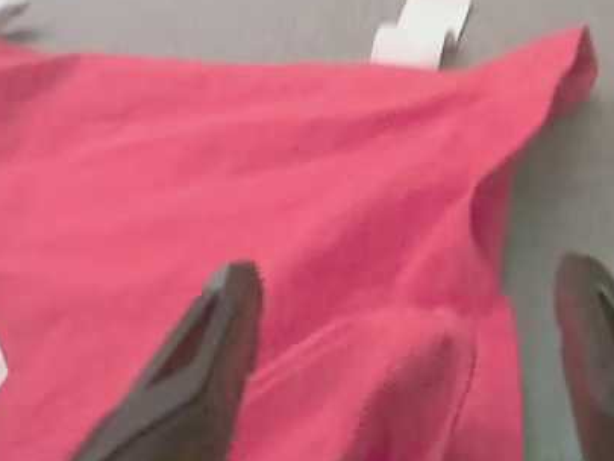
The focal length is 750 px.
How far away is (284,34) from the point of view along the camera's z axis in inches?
11.88

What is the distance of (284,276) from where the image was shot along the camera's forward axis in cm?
19.3

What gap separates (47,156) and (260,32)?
9.8 cm

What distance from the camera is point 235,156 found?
24.1 cm

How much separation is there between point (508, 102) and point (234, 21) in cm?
14.9

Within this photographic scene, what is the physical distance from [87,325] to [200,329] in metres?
0.121

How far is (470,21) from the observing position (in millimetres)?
282

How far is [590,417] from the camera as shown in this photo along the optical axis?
8.5cm

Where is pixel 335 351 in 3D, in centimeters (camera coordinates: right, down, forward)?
(0.6, 2.3, 14.3)

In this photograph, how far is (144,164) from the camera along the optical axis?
249 millimetres

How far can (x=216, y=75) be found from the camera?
266mm

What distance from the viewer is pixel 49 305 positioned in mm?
216

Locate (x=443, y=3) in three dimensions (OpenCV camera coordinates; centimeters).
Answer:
(5.5, -9.1, 29.4)

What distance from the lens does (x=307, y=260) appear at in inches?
7.64

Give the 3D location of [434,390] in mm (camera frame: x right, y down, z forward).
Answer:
(23, 29, 134)
